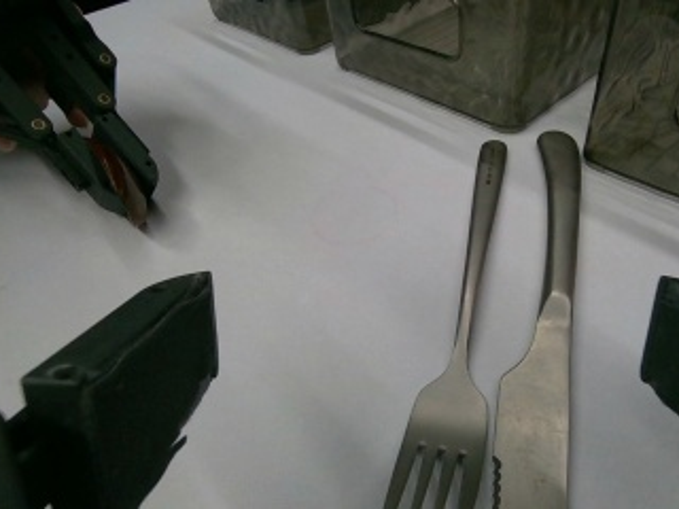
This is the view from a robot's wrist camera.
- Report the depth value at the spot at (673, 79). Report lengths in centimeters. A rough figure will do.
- 16 cm.
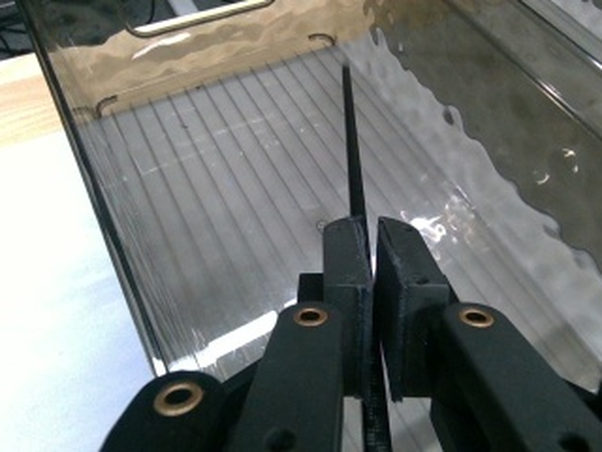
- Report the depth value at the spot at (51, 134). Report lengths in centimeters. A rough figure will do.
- 22 cm.
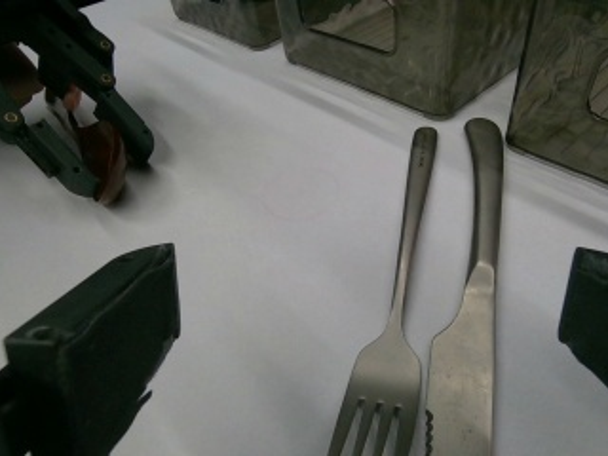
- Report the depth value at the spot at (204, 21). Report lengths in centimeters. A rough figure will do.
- 38 cm.
